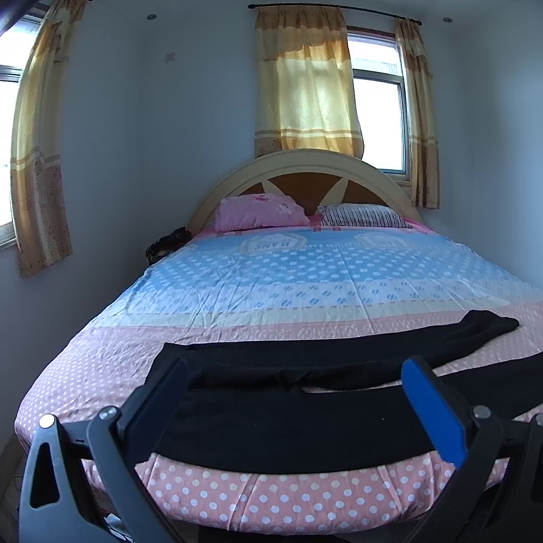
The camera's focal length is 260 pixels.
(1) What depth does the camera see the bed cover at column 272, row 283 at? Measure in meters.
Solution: Around 0.811 m.
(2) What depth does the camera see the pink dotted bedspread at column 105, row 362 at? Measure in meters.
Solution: Around 0.441 m.
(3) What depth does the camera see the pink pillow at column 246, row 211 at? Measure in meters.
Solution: Around 1.559 m.
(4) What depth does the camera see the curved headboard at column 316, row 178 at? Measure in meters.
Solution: Around 1.875 m.
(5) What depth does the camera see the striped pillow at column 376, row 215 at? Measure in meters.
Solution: Around 1.667 m.
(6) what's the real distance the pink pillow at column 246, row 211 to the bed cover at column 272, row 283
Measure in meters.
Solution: Around 0.907 m.
